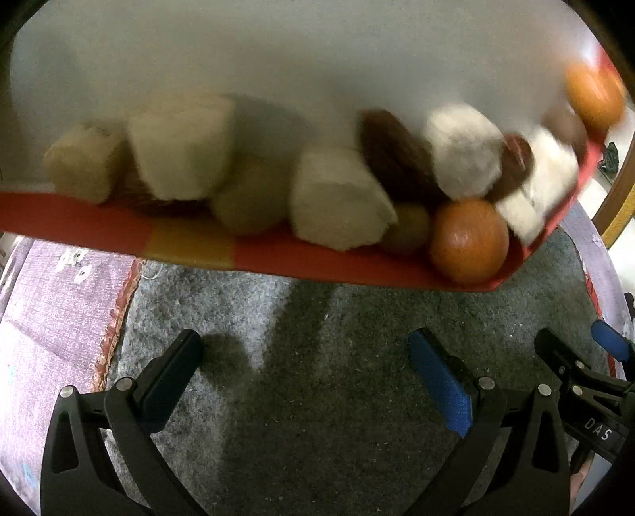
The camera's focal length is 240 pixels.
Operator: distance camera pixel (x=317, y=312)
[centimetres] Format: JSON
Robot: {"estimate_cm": 11.6}
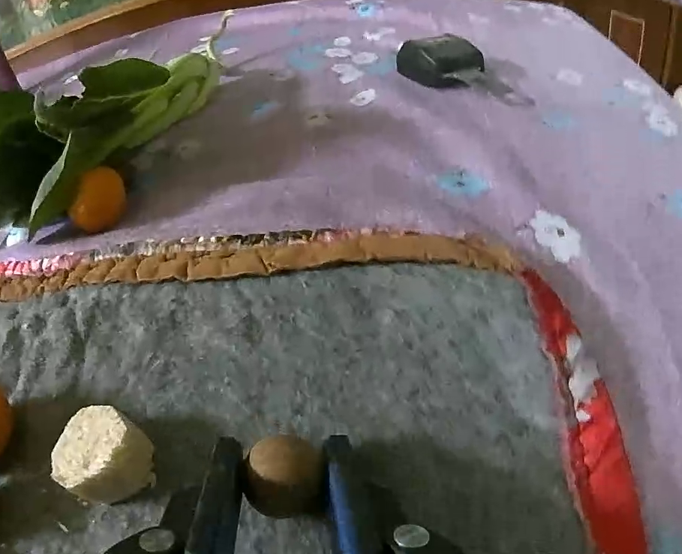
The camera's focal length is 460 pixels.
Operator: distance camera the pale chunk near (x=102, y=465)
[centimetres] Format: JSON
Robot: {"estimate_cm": 10.6}
